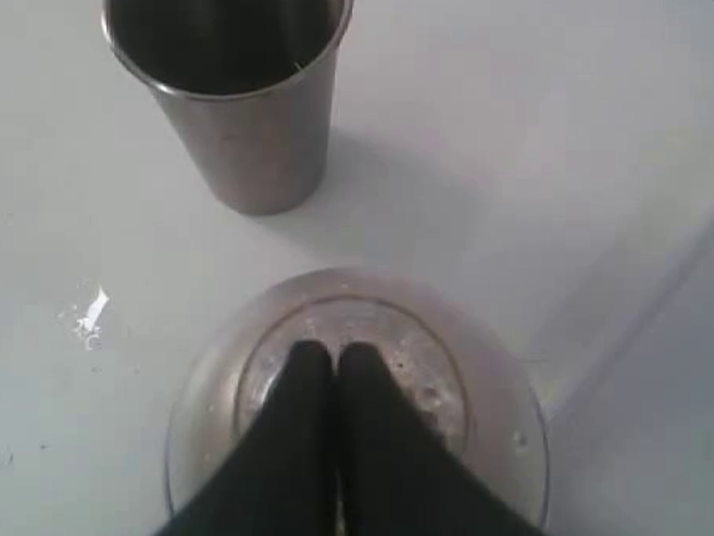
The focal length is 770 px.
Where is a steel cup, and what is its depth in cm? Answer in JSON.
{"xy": [230, 47], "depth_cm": 35.2}
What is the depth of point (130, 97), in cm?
41.3
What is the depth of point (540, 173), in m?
0.38
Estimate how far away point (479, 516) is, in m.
0.07
